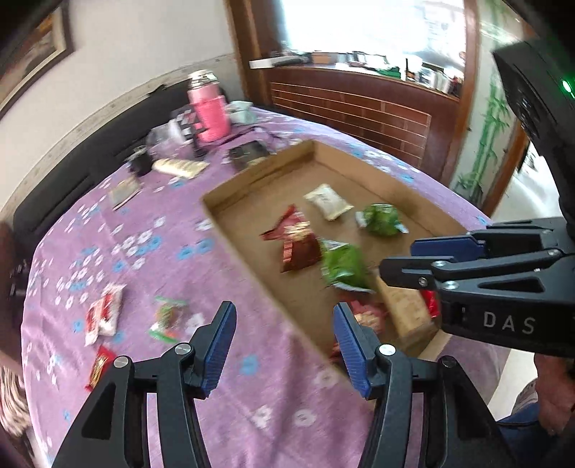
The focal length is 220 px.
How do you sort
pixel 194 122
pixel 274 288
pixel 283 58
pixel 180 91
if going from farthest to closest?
pixel 180 91
pixel 283 58
pixel 194 122
pixel 274 288

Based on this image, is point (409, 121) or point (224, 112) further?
point (409, 121)

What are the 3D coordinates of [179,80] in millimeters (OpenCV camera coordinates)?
(-788, -1259, 1169)

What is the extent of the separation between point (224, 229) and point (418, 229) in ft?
0.822

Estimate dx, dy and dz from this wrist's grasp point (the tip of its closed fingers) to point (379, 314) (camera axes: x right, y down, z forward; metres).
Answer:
(0.079, 0.020, 0.035)

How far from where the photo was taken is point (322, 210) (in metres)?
0.265

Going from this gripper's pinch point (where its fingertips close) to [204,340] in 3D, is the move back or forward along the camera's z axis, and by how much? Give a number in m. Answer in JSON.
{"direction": "back", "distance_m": 0.048}

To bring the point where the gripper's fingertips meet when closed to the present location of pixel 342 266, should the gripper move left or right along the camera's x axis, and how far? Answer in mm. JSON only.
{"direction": "right", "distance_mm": 52}

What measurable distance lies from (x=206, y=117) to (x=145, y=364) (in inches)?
20.12

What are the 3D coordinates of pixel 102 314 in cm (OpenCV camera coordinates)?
(-24.1, 8.8, 20.9)

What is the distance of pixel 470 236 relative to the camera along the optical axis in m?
0.105

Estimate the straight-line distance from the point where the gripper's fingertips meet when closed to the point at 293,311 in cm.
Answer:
8.0

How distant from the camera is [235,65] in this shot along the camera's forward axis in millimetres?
1340

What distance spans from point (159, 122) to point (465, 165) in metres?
1.769

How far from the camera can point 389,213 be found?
0.713 feet

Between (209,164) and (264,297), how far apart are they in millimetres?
315

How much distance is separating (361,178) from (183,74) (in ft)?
5.673

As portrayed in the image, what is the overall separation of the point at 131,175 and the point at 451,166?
1.137 metres

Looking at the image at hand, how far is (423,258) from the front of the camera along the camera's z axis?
0.106 m

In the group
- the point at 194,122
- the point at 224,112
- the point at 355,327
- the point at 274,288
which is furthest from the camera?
the point at 224,112

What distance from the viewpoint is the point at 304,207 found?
0.283 metres

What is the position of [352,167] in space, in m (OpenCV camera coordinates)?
(0.099, -0.117, 0.295)

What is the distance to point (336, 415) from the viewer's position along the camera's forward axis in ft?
0.472

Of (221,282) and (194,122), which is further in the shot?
(194,122)

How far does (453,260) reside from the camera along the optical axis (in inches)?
3.27

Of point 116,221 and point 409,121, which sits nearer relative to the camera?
point 116,221

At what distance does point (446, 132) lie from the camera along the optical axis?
0.600m
